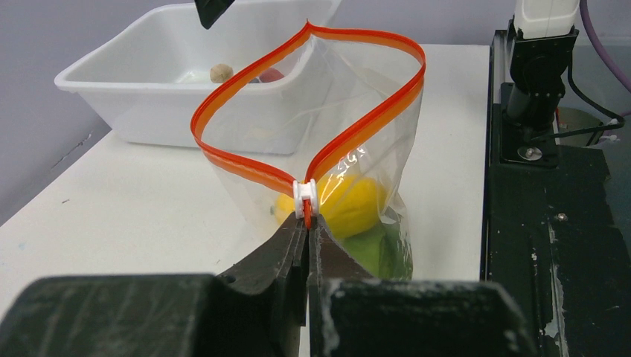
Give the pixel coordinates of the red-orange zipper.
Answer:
(249, 72)

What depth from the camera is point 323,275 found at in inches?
3.10

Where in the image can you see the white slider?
[306, 195]

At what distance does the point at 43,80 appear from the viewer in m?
0.576

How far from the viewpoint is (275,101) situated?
41.5cm

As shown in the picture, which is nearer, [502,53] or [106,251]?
[106,251]

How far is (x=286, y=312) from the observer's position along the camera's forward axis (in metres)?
0.079

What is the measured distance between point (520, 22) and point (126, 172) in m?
0.629

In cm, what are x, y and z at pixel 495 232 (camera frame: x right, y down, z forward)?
(20.8, 6.0, 38.0)

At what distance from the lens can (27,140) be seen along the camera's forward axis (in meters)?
0.566

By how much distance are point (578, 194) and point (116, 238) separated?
617mm

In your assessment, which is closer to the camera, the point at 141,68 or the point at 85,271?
the point at 85,271

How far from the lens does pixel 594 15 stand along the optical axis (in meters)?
0.613

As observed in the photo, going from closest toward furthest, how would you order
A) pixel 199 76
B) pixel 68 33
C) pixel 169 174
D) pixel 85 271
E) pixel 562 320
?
pixel 562 320, pixel 85 271, pixel 169 174, pixel 68 33, pixel 199 76

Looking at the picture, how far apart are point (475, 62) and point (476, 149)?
25.6 centimetres

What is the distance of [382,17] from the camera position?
2.487 ft

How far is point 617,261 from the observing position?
1.102ft

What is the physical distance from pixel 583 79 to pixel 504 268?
412 millimetres

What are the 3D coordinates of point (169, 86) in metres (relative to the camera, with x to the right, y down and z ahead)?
(-0.204, -0.130, 0.435)
